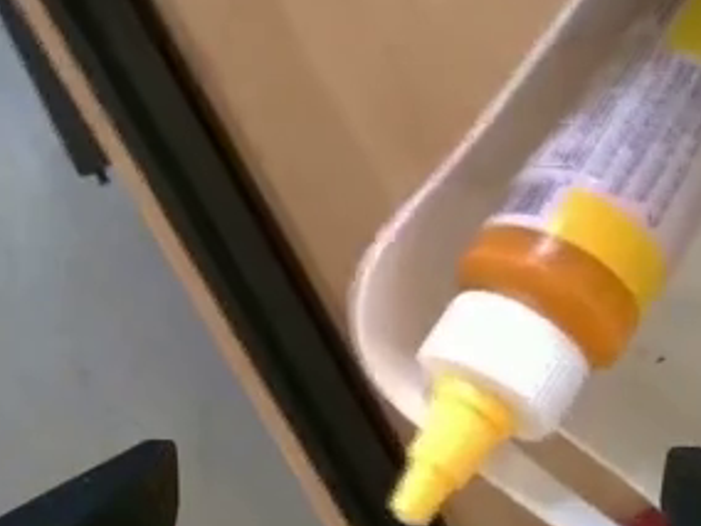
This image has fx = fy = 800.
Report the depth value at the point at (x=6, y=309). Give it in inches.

Depth: 50.4 in.

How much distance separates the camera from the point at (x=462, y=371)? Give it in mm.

134 mm, roughly.

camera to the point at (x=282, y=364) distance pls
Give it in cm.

Depth: 22.2 cm.

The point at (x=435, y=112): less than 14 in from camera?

Yep.

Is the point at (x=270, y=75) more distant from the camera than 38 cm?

Nope.

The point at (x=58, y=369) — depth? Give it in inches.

About 50.7 in.

